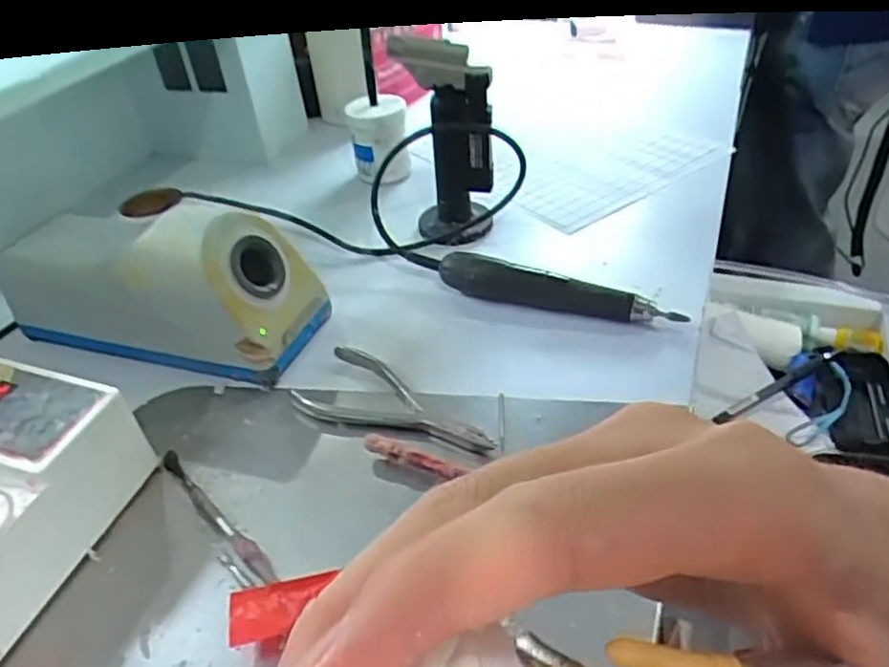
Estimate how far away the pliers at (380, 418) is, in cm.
41.4
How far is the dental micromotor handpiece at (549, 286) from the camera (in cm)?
47.1
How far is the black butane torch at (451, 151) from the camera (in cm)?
53.1
